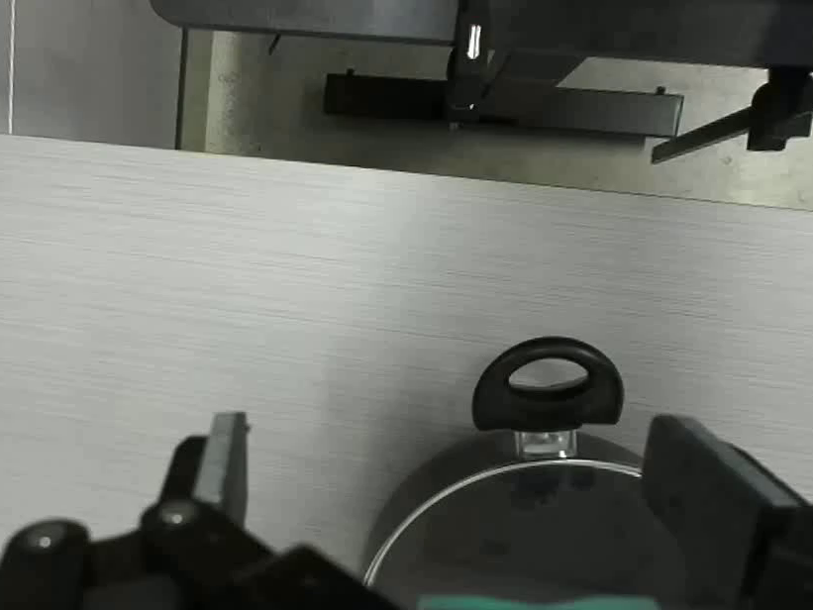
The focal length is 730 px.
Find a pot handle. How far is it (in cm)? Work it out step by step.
Position in the image: (558, 407)
Edge pixels: (476, 384), (622, 384)
Apparent size = 622 - 476 = 146 px
Actual size: about 8.3 cm
Distance from the camera = focal length * actual size / apparent size = 730 * 8.3 / 146 = 41.5 cm
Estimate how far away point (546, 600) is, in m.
0.482
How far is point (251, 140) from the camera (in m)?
1.522
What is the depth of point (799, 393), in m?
0.491
